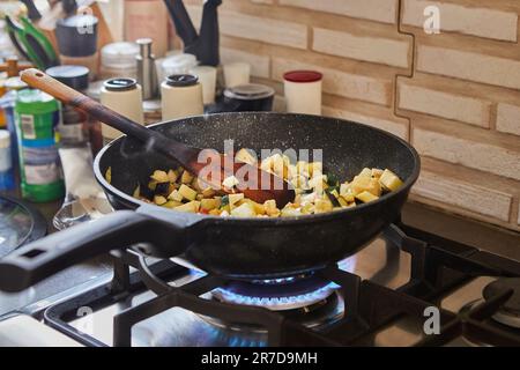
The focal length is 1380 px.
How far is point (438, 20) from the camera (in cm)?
154.2
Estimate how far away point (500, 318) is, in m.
1.33
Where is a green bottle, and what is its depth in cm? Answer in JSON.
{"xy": [38, 146], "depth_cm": 166.7}
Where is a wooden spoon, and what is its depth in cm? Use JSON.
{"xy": [171, 147], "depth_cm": 144.2}
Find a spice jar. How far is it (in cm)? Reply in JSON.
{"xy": [121, 103], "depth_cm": 163.1}
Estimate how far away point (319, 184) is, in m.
1.46
